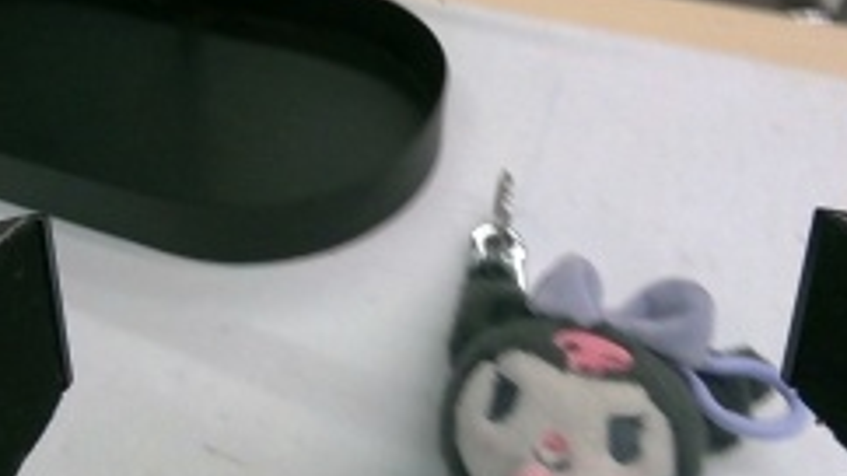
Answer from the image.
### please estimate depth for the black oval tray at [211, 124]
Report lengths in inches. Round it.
13 inches

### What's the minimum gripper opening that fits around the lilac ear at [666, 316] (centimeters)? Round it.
2 centimeters

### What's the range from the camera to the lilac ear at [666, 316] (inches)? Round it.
8 inches

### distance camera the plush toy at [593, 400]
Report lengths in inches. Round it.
7 inches

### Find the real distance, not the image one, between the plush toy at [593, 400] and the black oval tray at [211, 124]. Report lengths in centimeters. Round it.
21 centimeters

